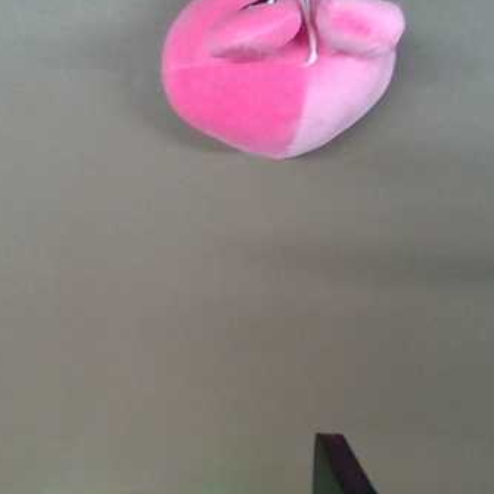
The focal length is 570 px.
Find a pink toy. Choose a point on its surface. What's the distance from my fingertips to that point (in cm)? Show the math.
Where the fingertips would meet: at (147, 468), depth ≈ 16.4 cm
Pink toy: at (279, 59), depth ≈ 37.6 cm
Forward = object depth - fingertip depth = 37.6 - 16.4 = 21.2 cm
Right of the fingertips ≈ 7.4 cm
Down from the fingertips ≈ -18.9 cm
Distance = sqrt(forward^2 + right^2 + down^2) = sqrt(21.2^2 + 7.4^2 + (-18.9)^2) = 29.3 cm
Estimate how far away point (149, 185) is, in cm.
58.2
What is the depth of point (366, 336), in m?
0.62
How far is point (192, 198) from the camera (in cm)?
58.3
